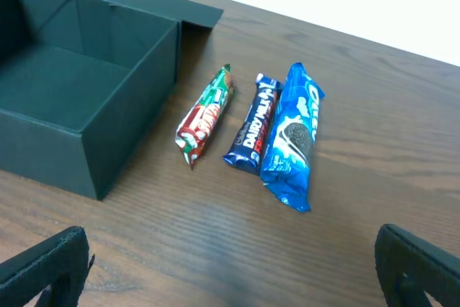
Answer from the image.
* **the green-and-red packet near (x=198, y=123) camera range (centimeters):** 28.6
* **required jaw opening for the green-and-red packet near (x=198, y=123) (centimeters):** 2.8
* **Distance (the Oreo packet near (x=286, y=169), the green-and-red packet near (x=198, y=123)) (centimeters):** 9.5
